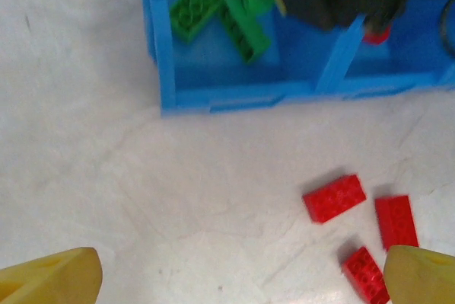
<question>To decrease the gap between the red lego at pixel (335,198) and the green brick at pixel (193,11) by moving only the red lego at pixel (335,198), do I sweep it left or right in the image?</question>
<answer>Left</answer>
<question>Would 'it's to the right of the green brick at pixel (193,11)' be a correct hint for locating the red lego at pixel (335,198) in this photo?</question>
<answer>Yes</answer>
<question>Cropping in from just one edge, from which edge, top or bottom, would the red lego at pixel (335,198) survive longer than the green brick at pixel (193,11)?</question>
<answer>Top</answer>
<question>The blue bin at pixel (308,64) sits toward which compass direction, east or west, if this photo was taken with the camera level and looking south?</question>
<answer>West</answer>
